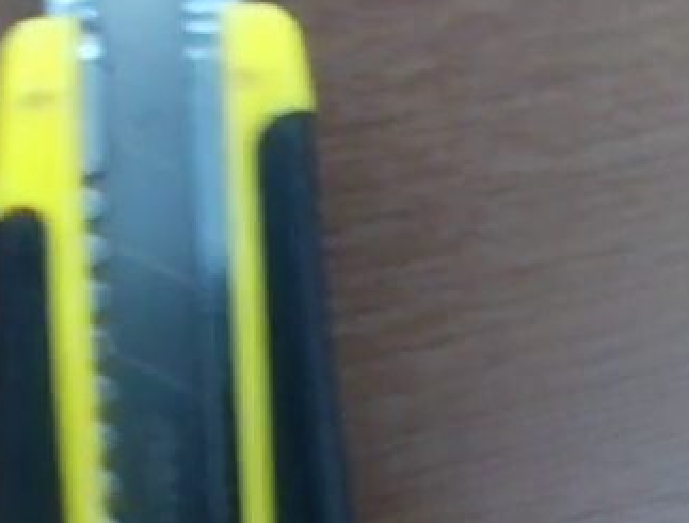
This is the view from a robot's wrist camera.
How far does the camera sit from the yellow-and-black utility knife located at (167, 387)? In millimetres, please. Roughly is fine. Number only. 77
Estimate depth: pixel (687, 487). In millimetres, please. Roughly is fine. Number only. 99
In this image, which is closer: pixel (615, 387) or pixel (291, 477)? pixel (291, 477)
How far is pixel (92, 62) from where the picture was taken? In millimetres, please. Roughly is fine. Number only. 82
